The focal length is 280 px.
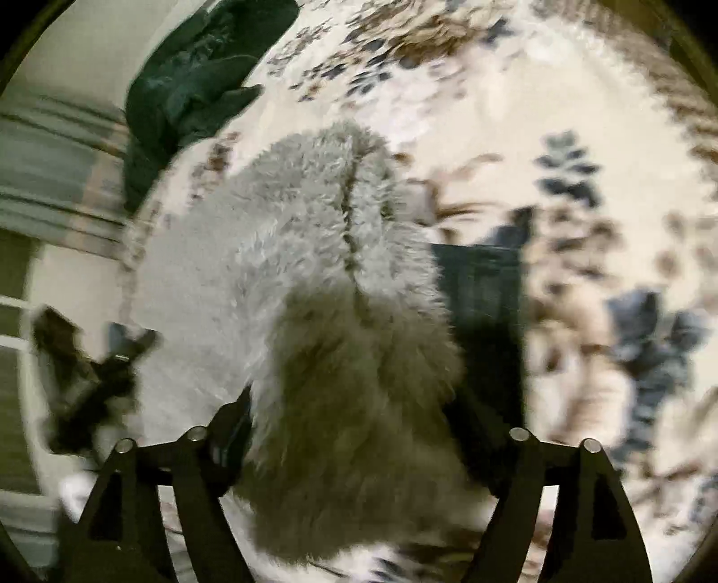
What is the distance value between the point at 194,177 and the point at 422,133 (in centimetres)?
48.5

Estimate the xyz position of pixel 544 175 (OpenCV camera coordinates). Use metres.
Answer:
(0.114, -0.078, 0.125)

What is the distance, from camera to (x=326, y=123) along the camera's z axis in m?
0.251

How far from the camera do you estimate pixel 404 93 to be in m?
0.197

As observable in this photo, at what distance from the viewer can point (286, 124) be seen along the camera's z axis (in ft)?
0.990

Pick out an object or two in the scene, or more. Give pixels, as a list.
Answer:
- towel [313, 250]
- green cloth [188, 90]

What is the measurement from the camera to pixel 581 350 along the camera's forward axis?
0.105m

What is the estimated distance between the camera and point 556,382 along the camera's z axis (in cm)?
10.8

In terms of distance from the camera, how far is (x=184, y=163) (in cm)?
54.2

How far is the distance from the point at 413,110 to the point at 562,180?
134mm

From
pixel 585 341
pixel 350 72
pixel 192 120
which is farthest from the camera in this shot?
pixel 192 120

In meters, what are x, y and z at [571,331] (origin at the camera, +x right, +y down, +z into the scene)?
(0.110, 0.013, 0.109)

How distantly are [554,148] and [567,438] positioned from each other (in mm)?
168

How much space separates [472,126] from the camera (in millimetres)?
155

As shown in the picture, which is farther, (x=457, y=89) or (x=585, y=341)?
(x=457, y=89)

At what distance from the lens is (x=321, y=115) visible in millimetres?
261

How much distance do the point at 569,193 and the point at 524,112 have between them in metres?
0.072
